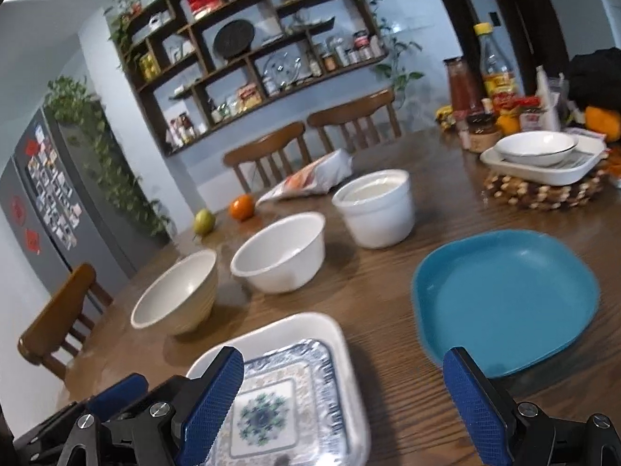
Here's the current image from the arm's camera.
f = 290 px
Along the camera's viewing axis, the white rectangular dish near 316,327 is 21.8 cm out.
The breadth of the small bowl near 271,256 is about 8.7 cm.
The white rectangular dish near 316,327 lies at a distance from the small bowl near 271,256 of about 15.8 cm.
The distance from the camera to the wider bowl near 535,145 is 29.2 cm.
